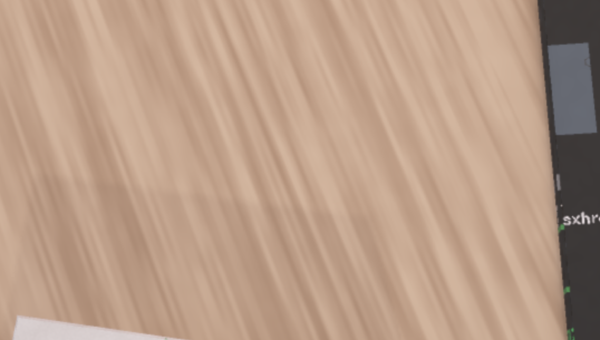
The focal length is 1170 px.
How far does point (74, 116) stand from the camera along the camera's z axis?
45.9 centimetres

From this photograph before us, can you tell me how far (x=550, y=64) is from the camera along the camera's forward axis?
1.439 feet

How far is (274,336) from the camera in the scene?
43.1cm

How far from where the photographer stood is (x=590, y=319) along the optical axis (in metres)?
0.414

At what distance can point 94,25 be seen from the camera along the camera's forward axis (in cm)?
46.8

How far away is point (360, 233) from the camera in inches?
17.25

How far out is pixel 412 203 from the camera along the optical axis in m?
0.439

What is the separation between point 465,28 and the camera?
0.454 metres
